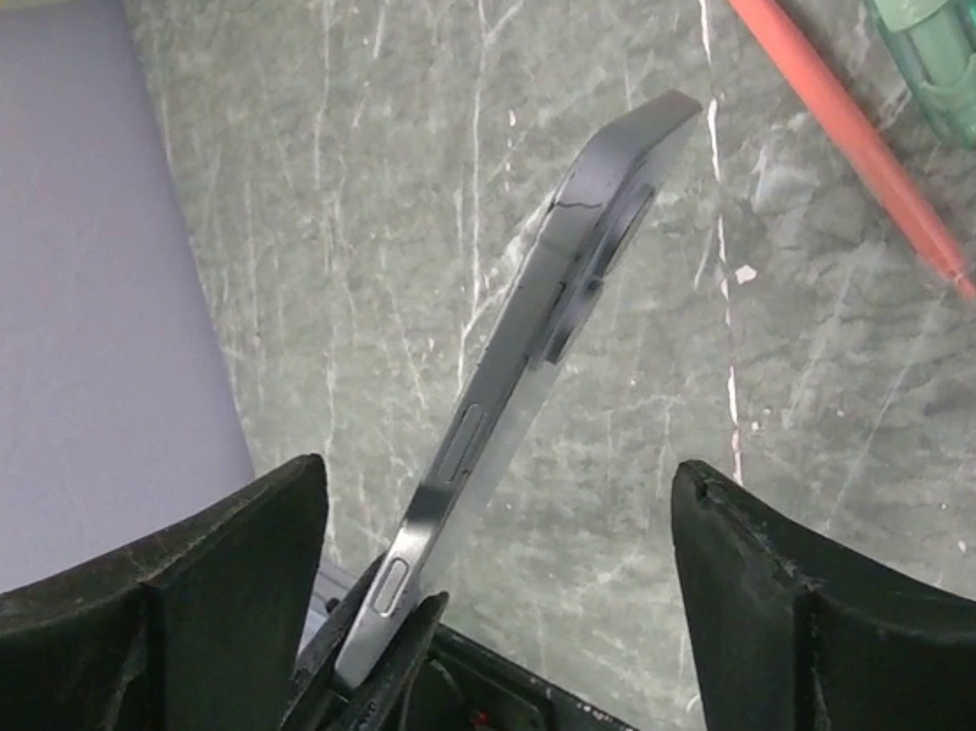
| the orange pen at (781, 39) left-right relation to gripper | right |
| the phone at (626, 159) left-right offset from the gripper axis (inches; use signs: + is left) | -0.8 |
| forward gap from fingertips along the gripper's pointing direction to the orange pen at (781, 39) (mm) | 149 |
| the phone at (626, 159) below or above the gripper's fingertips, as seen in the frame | above |
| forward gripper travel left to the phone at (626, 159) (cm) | 1.5 |
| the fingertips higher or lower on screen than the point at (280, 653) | higher |
